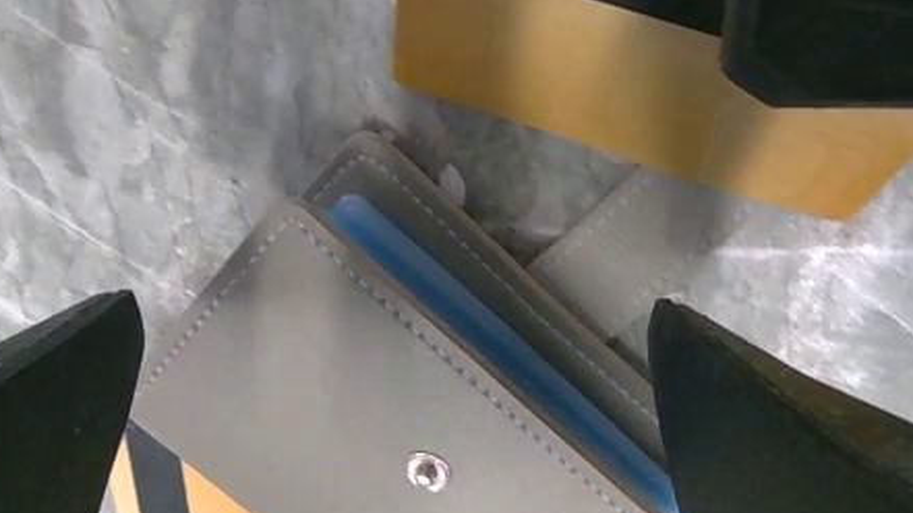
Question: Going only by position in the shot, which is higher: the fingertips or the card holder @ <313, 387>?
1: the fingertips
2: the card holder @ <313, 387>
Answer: 1

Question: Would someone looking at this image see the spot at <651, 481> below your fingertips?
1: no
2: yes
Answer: 2

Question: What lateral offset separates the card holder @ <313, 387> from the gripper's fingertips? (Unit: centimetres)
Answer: 1.6 cm to the left

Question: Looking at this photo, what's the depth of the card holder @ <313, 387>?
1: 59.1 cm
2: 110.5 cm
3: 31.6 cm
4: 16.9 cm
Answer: 4

